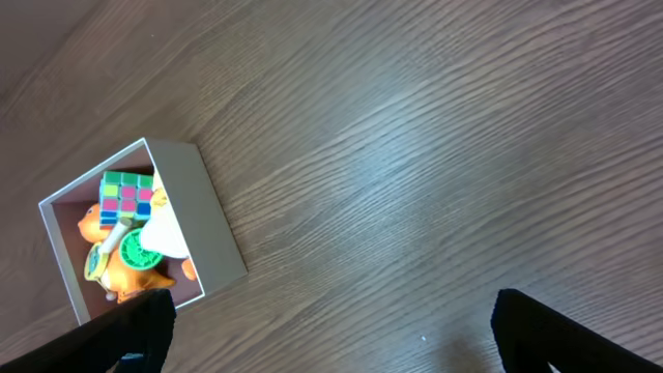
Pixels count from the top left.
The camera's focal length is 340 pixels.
| 3D dist the spot at column 473, row 70 to the spot at column 377, row 88 | 0.10 m |
| distance camera to the spot at column 377, row 88 | 0.39 m |
| camera range gap the spot at column 327, row 311 over the spot at column 473, row 70 | 0.05 m |
| viewer distance to the spot at column 608, row 346 | 0.06 m |
